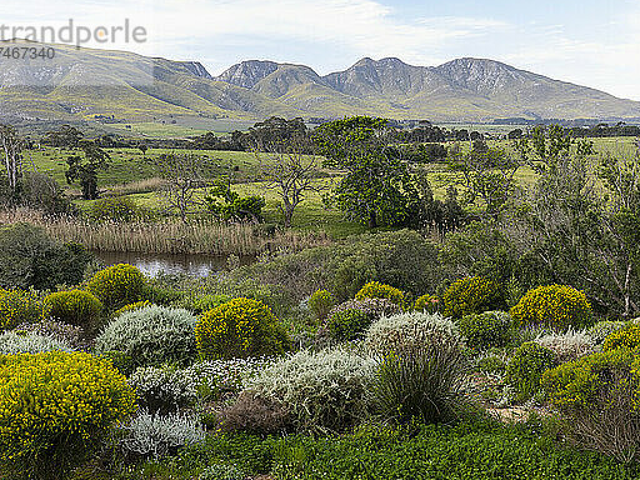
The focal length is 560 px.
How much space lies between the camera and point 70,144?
4931 cm

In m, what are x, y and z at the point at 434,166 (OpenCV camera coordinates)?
(7.82, -5.00, 37.81)

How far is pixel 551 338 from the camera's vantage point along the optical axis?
6.34 metres

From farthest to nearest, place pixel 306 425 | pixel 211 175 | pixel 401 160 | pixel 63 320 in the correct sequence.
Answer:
pixel 211 175, pixel 401 160, pixel 63 320, pixel 306 425

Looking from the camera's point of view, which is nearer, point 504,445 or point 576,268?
point 504,445

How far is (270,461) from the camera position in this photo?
14.1 feet

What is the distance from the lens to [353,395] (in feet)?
16.6

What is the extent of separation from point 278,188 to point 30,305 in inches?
944

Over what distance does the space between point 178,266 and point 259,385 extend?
1560 centimetres

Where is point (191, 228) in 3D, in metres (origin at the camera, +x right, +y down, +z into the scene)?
(-4.98, -0.46, 21.85)

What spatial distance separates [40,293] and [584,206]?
9747 mm

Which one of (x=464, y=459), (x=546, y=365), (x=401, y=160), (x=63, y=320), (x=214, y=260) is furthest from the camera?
(x=401, y=160)

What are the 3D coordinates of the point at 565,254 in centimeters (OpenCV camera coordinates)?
(410, 24, 914)

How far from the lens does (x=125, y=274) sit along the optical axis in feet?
31.9

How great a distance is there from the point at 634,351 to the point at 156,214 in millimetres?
24327

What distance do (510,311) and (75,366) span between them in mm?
6064

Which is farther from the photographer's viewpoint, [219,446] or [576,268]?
[576,268]

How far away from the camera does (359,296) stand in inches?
357

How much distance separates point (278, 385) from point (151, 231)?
17.7m

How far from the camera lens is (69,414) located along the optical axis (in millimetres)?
3673

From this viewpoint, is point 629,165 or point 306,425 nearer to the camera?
point 306,425

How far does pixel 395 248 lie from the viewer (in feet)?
37.7

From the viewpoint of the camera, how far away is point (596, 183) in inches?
486
